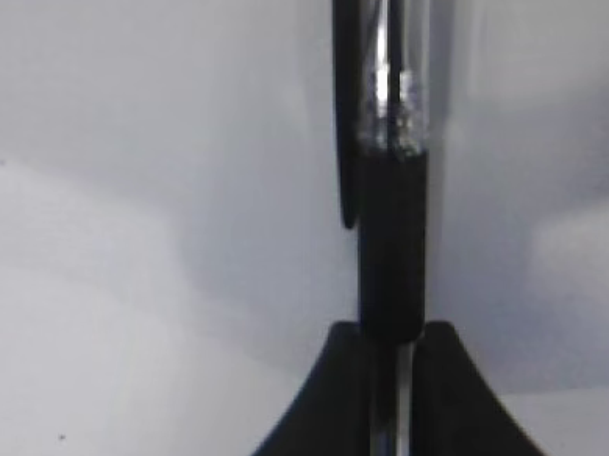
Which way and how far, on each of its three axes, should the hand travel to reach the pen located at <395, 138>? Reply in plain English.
To get to the pen located at <395, 138>: 0.1 cm to the right, 3.6 cm up and 0.3 cm back.

